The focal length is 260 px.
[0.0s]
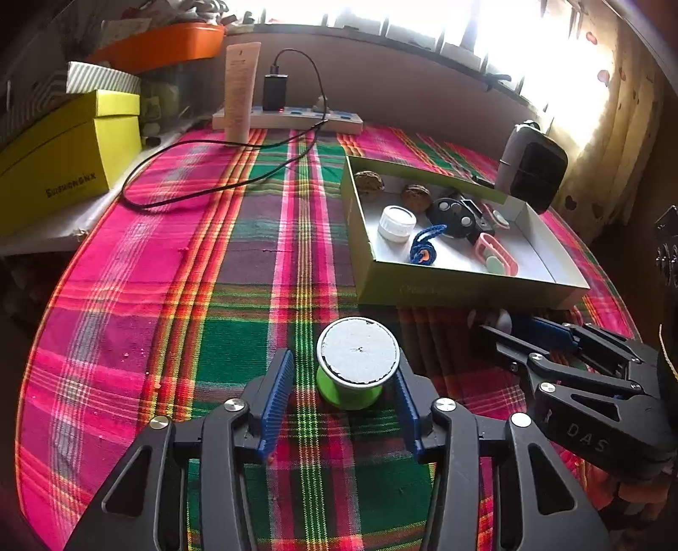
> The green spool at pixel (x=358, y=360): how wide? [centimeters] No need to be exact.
3
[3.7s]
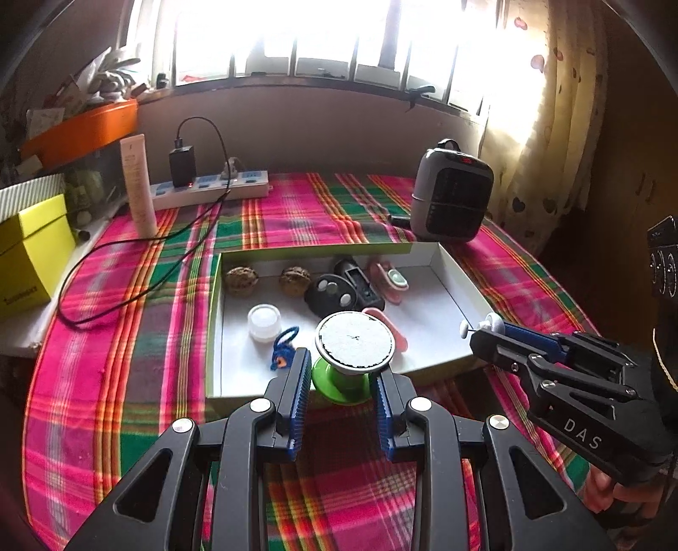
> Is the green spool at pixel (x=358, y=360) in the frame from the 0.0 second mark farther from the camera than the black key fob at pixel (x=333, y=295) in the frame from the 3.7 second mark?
no
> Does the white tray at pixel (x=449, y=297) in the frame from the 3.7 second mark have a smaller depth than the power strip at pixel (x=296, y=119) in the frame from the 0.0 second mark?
yes
